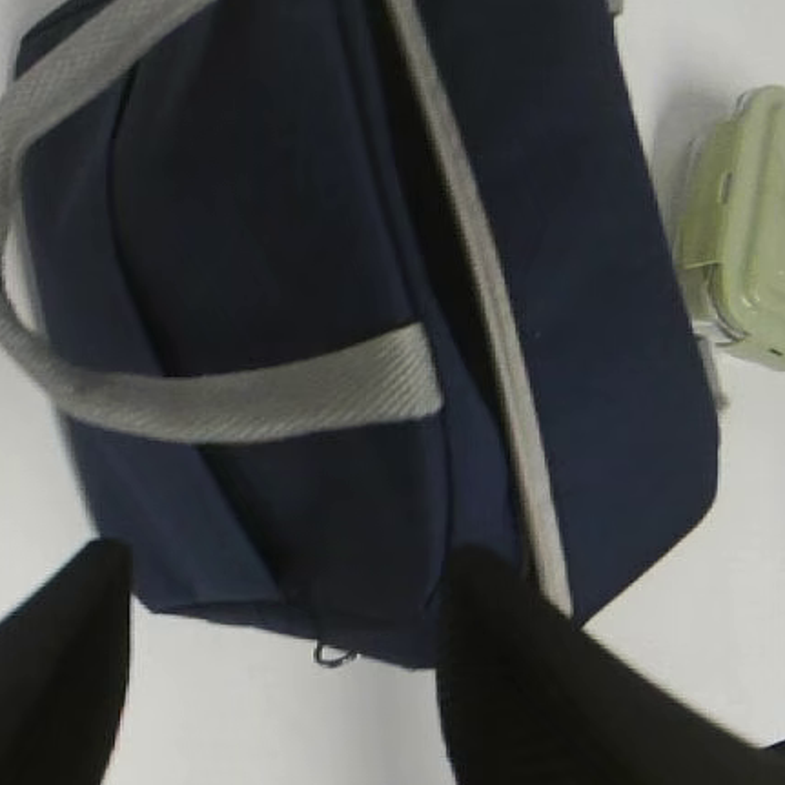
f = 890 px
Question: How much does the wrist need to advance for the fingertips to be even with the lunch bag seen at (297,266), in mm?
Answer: 130 mm

